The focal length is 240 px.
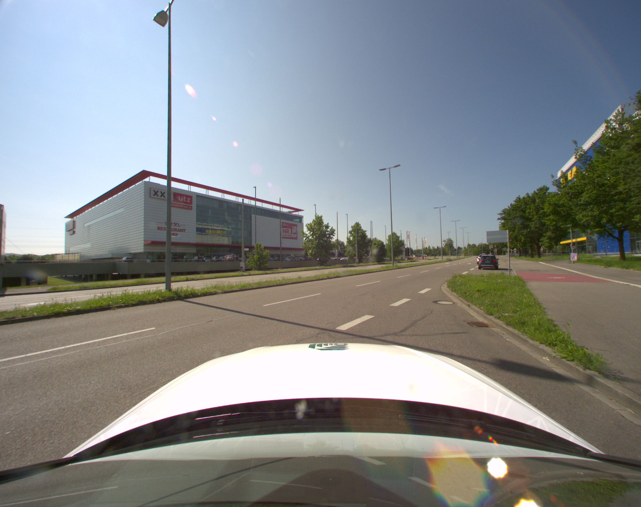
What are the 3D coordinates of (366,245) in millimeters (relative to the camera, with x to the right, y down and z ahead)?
(10177, -1582, 59134)

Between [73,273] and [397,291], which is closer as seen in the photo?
[397,291]

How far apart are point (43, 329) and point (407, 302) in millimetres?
9598

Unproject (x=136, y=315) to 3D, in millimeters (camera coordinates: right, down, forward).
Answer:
(-5236, 1739, 6678)

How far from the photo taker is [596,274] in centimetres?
1521

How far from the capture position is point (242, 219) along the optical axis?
3210cm

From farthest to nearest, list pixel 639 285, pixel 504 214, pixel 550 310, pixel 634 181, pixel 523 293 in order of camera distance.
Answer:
pixel 504 214, pixel 634 181, pixel 639 285, pixel 523 293, pixel 550 310

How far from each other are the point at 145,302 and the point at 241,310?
12.4 ft

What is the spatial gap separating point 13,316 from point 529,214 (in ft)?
227

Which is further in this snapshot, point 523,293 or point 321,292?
point 321,292

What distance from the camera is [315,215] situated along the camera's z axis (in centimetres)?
4857

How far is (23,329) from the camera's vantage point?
5490 millimetres

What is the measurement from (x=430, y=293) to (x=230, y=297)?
8.13 m

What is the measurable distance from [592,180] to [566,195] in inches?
107

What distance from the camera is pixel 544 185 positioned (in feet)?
168

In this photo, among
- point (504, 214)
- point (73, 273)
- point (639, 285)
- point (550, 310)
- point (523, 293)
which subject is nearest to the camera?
point (550, 310)

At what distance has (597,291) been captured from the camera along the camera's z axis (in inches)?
331

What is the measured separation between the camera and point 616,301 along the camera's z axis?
665 centimetres

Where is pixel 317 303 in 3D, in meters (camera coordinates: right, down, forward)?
(-0.26, 1.71, 8.12)

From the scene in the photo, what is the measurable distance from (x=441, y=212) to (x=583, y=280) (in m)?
43.7

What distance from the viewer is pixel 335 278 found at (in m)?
17.2

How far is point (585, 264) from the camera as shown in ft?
82.8

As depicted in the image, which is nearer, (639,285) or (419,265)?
(639,285)
